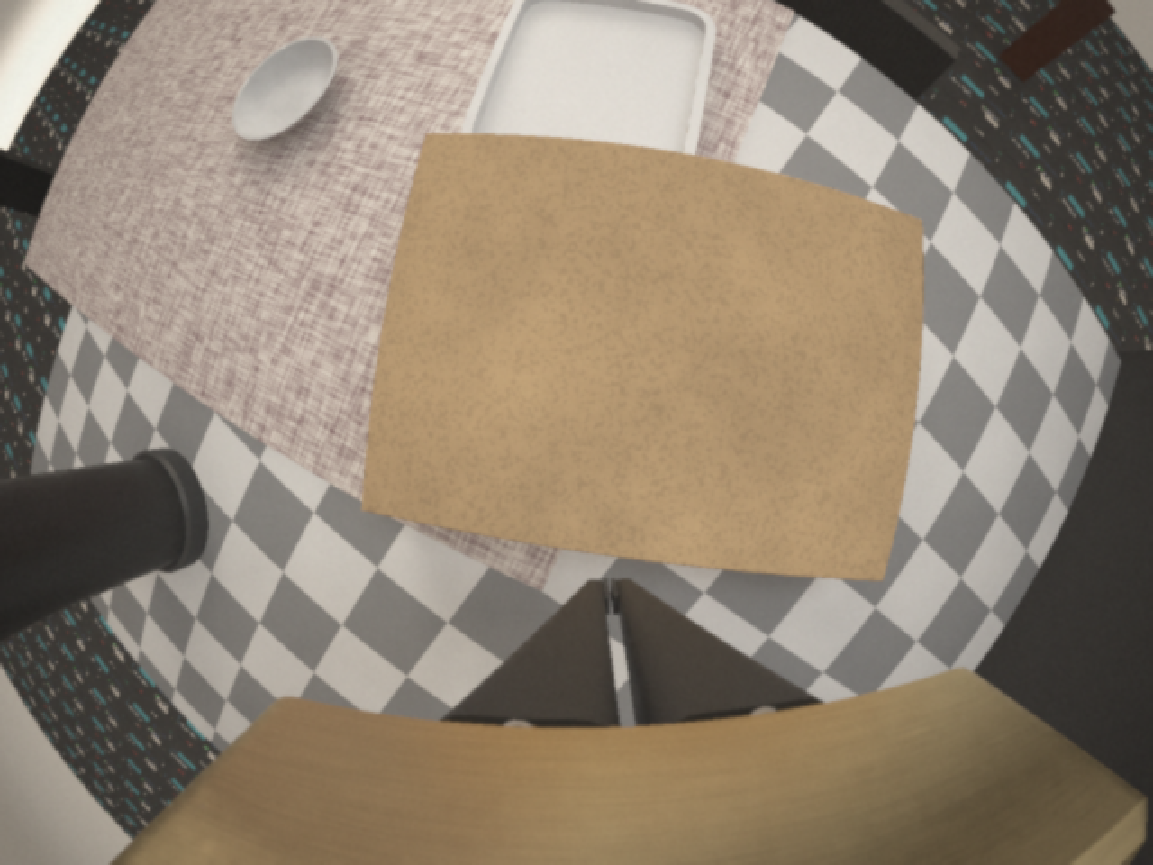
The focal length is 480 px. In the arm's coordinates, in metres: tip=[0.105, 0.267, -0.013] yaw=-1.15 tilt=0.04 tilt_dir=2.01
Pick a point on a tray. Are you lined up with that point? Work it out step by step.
Tray: at (599, 72)
Going straight down, the gripper lands at: (607, 550)
Offset right in the picture ≈ 0.004 m
Offset up in the picture ≈ 0.260 m
Picture right, in the arm's axes = (cos(yaw), sin(yaw)) = (cos(-1.15), sin(-1.15)) = (0.408, -0.913)
Picture up, in the arm's axes = (-sin(yaw), cos(yaw)) = (0.913, 0.408)
Move = offset right * picture right + offset up * picture up = 0.004 * (0.408, -0.913) + 0.260 * (0.913, 0.408) = (0.239, 0.102) m
New position = tip + move = (0.105, 0.267) + (0.239, 0.102) = (0.344, 0.369) m
Length of the move = sqrt(0.239^2 + 0.102^2) = 0.260 m
Lined up (within 0.02 m)? 0.260 >= 0.02, so no
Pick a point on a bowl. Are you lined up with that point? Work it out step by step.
Bowl: at (285, 89)
Going straight down, the gripper lands at: (607, 550)
Offset right in the picture ≈ -0.219 m
Offset up in the picture ≈ 0.297 m
Picture right, in the arm's axes = (cos(yaw), sin(yaw)) = (cos(-1.15), sin(-1.15)) = (0.408, -0.913)
Picture up, in the arm's axes = (-sin(yaw), cos(yaw)) = (0.913, 0.408)
Move = offset right * picture right + offset up * picture up = -0.219 * (0.408, -0.913) + 0.297 * (0.913, 0.408) = (0.182, 0.321) m
New position = tip + move = (0.105, 0.267) + (0.182, 0.321) = (0.287, 0.588) m
Length of the move = sqrt(0.182^2 + 0.321^2) = 0.369 m
Lined up (within 0.02 m)? 0.369 >= 0.02, so no
